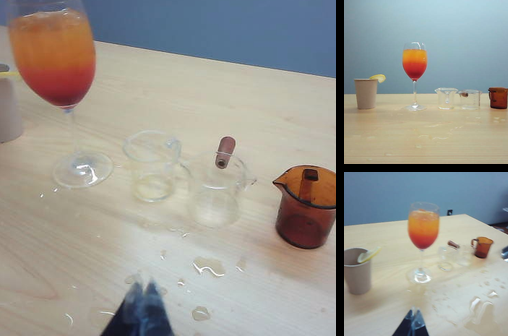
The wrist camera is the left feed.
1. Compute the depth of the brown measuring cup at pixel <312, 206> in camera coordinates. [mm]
The brown measuring cup at pixel <312, 206> sits about 280 mm away.
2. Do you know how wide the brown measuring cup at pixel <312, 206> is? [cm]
Around 6.2 cm, I'd say.
